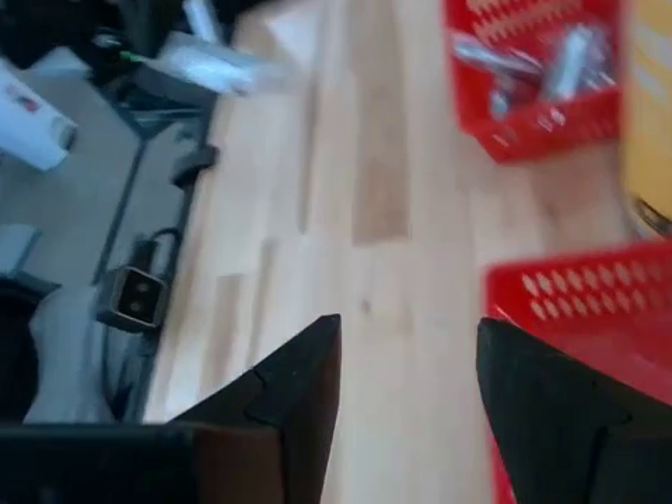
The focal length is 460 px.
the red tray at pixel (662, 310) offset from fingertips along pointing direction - 11.2 cm
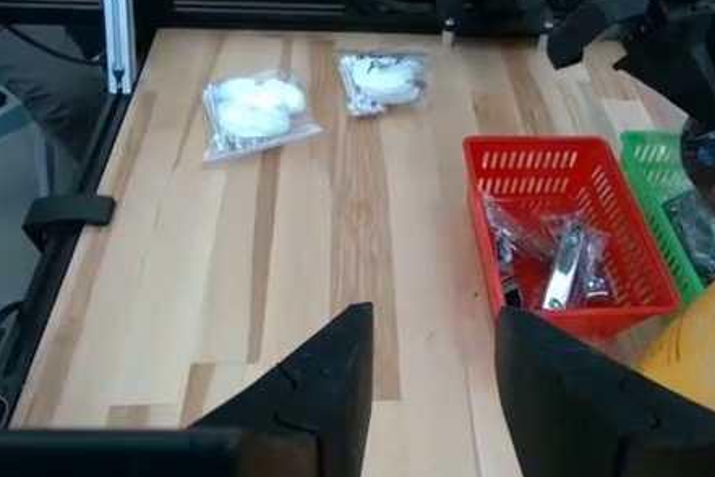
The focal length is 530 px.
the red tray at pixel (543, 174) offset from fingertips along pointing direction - 31.4 cm
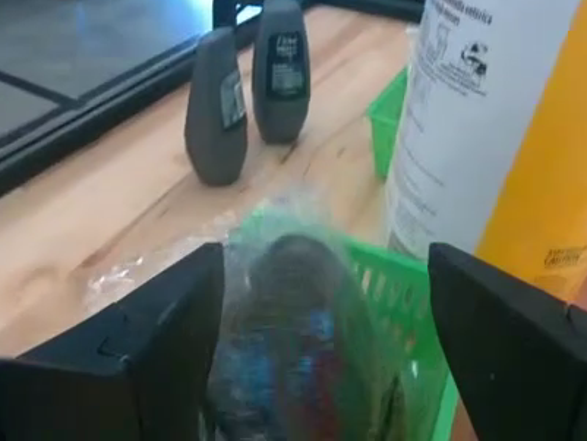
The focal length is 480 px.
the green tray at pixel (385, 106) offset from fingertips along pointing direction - 25.7 cm
